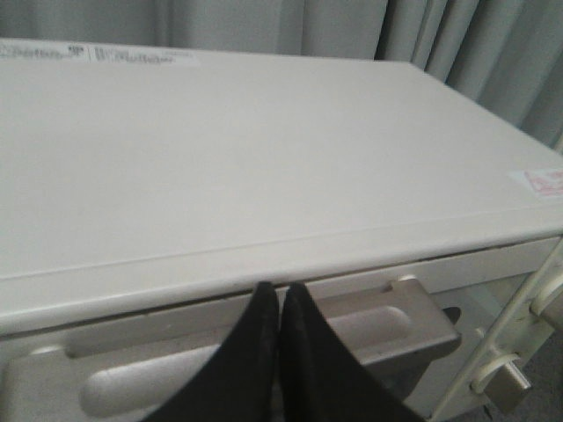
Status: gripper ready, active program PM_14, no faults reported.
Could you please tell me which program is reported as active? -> The active program is PM_14.
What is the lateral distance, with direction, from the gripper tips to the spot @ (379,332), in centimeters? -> Maybe 3.1 cm to the right.
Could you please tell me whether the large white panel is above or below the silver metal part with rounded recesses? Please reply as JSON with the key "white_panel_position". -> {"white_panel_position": "above"}
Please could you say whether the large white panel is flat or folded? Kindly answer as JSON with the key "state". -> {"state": "flat"}
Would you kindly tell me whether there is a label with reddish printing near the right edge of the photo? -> Yes, there is a label with reddish printing near the right edge.
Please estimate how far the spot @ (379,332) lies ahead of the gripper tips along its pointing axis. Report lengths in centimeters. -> I'd say 1.4 cm.
